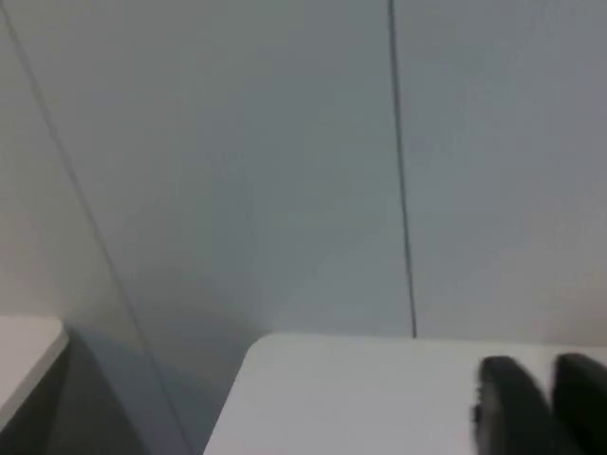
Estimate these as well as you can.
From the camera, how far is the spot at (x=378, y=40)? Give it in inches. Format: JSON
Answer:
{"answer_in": 20}
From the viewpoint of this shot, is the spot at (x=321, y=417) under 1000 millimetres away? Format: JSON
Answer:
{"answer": true}
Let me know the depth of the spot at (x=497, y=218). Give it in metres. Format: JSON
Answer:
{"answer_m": 0.59}
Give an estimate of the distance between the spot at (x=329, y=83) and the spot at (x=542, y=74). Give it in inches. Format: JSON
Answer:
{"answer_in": 7}
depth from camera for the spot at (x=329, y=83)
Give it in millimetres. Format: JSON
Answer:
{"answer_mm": 548}
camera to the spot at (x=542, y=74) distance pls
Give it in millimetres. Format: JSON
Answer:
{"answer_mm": 499}
